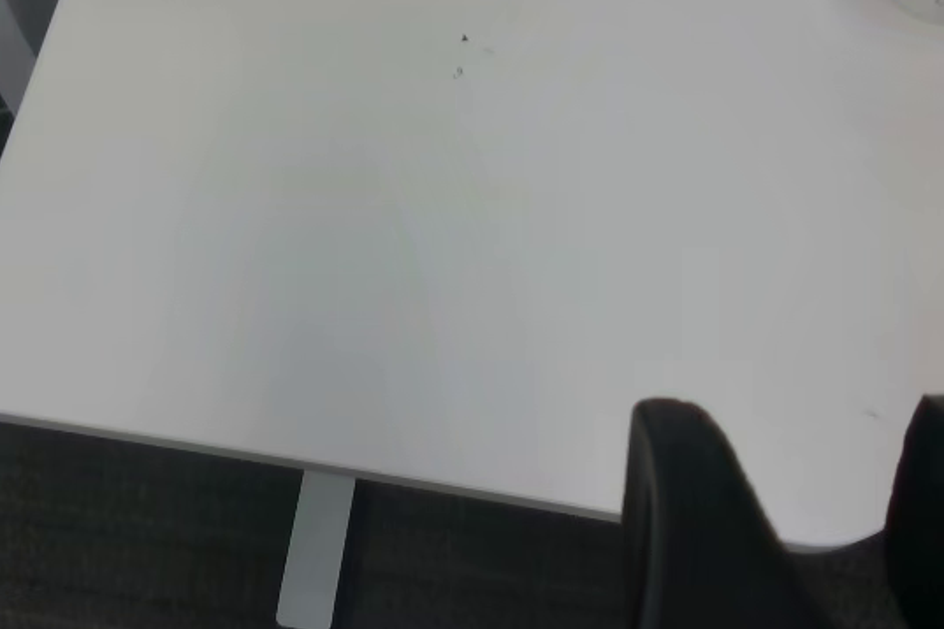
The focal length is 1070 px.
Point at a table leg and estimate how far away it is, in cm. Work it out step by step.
Location: (308, 587)
Opposite edges: (289, 547), (341, 556)
Size in pixels = sqrt((341 - 289)^2 + (556 - 547)^2) = 53 px
True size: about 6.6 cm
Depth = focal length * true size / size in pixels = 1070 * 6.6 / 53 = 133.2 cm
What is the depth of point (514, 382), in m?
0.49
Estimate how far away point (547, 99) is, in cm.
55.6
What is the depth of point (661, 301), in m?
0.51
